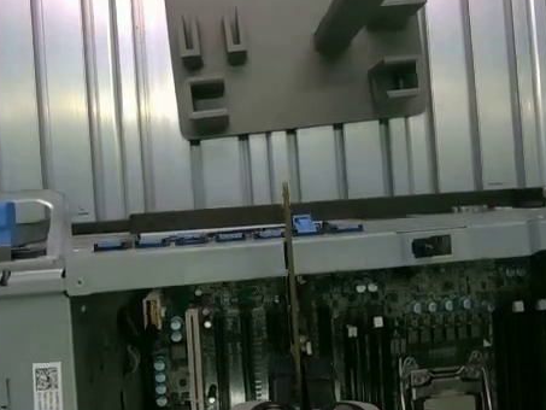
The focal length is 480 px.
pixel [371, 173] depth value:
40.0 centimeters
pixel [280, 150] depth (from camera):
39.4 centimeters
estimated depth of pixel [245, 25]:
38.4 centimeters
